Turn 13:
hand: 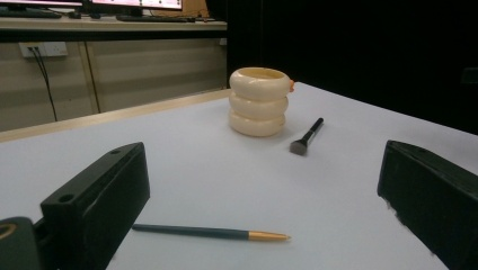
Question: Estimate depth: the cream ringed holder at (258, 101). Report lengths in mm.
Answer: 383

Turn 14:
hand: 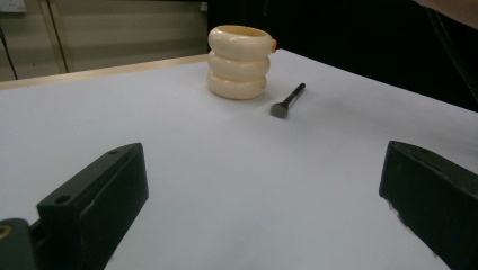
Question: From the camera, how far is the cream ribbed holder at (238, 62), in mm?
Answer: 361

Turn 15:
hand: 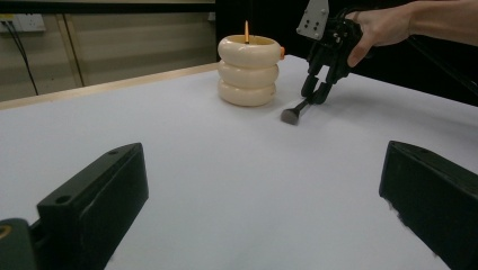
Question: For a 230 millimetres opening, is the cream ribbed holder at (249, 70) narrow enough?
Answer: yes

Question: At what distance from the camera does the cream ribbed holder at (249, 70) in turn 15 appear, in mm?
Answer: 371

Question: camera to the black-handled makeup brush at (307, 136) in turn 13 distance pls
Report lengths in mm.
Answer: 403

